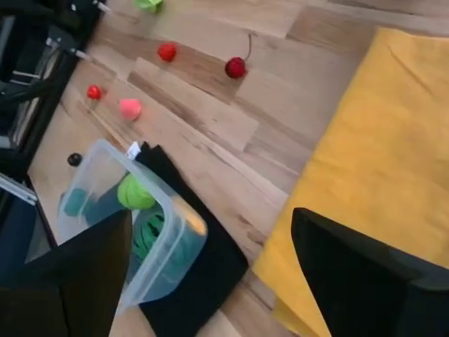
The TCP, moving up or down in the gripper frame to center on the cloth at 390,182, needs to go 2.9 cm down.
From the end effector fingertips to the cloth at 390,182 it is 17.4 cm.
